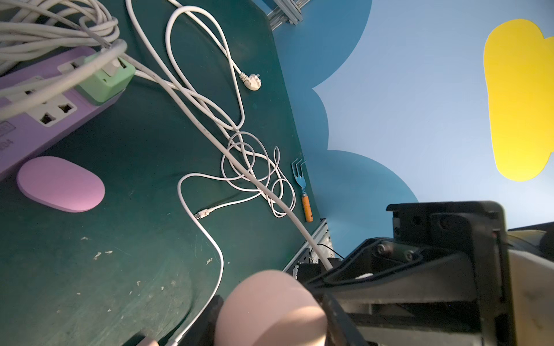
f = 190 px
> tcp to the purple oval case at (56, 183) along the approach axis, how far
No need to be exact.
10 centimetres
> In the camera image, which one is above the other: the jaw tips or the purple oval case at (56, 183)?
The purple oval case at (56, 183)
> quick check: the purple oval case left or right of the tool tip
Left
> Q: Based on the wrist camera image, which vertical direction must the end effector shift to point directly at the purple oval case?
Up
